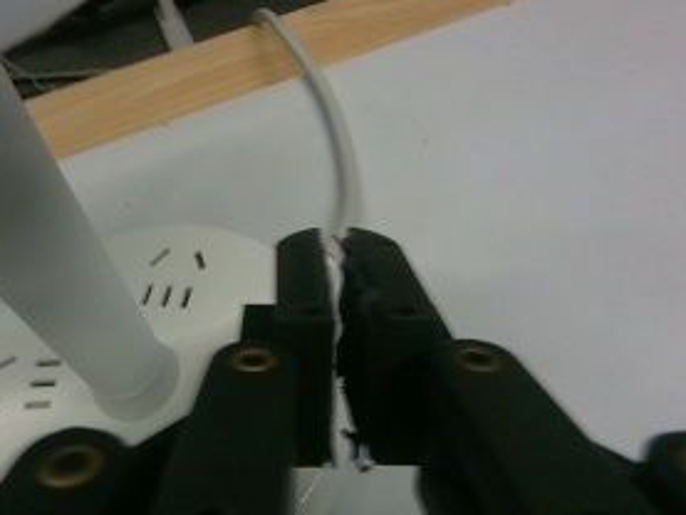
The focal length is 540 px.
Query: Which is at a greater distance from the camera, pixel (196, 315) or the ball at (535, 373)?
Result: Can't see any ball.
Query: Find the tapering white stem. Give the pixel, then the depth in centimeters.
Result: (11, 224), 8.3 centimeters
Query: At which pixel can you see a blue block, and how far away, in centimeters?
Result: Not in frame.
